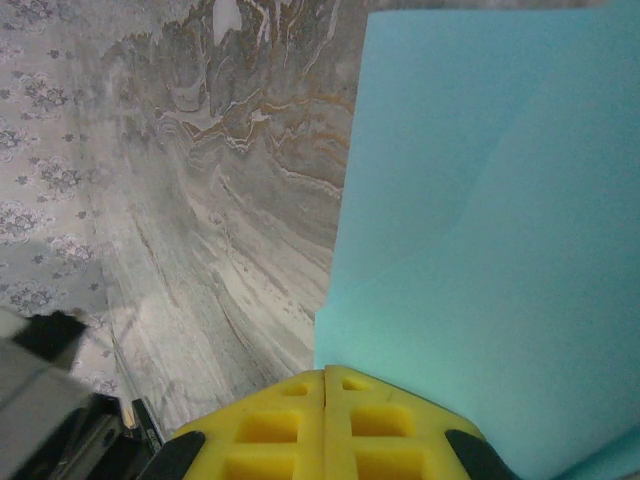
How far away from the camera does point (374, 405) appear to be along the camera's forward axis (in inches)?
2.83

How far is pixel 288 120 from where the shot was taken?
10.0 centimetres

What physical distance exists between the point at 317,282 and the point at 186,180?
4.09 inches

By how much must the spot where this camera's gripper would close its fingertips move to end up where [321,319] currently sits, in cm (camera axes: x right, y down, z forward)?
(-0.1, -1.5, 0.6)

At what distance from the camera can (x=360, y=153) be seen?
0.258ft

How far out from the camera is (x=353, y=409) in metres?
0.071

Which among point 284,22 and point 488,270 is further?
point 284,22

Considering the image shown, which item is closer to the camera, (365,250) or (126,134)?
(365,250)

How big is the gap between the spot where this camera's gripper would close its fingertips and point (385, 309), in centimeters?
2.8

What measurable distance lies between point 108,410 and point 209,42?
0.135 metres

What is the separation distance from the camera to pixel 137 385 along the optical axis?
0.468 meters

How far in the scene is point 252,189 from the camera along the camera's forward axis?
0.123 meters

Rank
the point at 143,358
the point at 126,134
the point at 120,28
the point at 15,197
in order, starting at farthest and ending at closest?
the point at 15,197 > the point at 143,358 > the point at 126,134 > the point at 120,28

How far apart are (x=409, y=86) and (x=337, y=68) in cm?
2.2

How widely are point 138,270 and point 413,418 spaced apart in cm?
30.5

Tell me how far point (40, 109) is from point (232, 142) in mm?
577

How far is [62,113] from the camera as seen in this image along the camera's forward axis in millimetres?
563

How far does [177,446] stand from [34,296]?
2.141 ft

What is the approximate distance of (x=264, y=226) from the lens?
0.397ft

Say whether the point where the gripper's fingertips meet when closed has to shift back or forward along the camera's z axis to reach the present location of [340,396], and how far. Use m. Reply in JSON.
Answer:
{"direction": "back", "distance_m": 0.018}

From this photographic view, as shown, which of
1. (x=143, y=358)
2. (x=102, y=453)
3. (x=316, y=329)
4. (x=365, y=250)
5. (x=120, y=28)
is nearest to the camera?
(x=365, y=250)

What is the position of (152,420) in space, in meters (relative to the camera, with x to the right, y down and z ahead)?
(-0.180, 0.192, 0.413)

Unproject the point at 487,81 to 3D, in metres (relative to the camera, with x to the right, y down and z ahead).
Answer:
(0.024, -0.023, 0.055)

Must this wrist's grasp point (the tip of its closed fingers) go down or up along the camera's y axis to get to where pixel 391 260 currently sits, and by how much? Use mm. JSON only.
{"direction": "up", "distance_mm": 31}

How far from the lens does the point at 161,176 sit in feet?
0.697

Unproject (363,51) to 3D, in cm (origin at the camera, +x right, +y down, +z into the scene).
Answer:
(0.8, -3.6, 7.4)
